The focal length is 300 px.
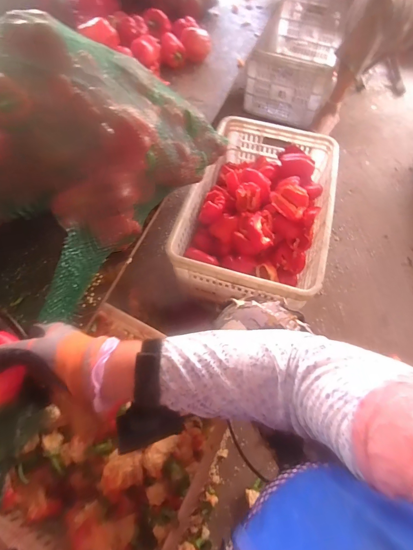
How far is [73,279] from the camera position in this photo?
1.681 ft

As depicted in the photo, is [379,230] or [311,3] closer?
[379,230]

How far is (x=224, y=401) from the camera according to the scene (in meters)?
0.331

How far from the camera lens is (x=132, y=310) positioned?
2.986 ft

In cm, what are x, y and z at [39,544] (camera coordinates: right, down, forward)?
(-24.2, 38.8, 52.0)

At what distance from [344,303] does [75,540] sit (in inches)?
31.73

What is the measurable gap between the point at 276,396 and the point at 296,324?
118 mm

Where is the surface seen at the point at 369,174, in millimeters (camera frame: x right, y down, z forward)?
(651, -406, 1122)

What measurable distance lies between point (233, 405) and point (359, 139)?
124.6 cm

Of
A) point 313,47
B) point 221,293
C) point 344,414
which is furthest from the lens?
point 313,47

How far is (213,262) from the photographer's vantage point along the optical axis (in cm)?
81.2

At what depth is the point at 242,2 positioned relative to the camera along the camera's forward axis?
3.286 feet

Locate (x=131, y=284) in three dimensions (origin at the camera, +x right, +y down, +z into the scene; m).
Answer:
(-0.210, 0.019, 0.890)

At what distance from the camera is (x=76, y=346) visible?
0.359 meters

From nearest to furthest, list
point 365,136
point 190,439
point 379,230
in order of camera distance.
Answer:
point 190,439 < point 379,230 < point 365,136

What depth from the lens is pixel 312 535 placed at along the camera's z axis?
222 mm

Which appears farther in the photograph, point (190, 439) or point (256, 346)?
point (190, 439)

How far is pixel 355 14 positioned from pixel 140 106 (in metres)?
0.882

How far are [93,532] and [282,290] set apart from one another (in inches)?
19.44

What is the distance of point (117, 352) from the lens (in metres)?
0.337

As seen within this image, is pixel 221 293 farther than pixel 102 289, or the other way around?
pixel 221 293

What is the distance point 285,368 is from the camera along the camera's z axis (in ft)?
1.040

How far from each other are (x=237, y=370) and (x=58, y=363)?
0.181m
